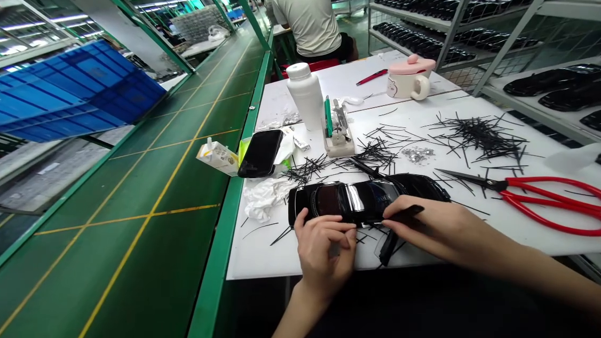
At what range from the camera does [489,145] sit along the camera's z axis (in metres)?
0.283

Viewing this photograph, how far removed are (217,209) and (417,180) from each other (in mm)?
406

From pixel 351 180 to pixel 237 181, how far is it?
0.280 m

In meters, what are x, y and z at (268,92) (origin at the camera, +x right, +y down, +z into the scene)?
(-0.134, -0.429, 0.717)

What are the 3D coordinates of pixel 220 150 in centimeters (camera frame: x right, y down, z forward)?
(-17.1, -5.3, 37.8)

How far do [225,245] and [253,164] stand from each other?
22.9 cm

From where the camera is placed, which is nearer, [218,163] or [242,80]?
[218,163]

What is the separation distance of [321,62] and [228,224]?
182.4 centimetres

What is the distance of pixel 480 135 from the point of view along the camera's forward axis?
0.978 feet

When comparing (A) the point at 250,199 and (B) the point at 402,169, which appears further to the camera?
(A) the point at 250,199

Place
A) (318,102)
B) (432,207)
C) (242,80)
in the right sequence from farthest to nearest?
1. (242,80)
2. (318,102)
3. (432,207)

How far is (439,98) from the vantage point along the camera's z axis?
403 millimetres

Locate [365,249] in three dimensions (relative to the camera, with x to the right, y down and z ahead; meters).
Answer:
(0.096, 0.156, 0.247)

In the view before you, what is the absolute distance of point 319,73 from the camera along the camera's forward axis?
665mm

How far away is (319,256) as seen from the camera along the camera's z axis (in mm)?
186

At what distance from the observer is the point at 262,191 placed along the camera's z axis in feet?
1.103

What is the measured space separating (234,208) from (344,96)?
52.1cm

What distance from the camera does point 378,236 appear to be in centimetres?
24.9

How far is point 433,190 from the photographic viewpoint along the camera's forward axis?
0.781ft

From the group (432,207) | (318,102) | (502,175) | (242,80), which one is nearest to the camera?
(432,207)

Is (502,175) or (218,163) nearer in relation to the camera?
(502,175)

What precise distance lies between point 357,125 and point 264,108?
38.8cm

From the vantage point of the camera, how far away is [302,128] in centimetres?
47.7
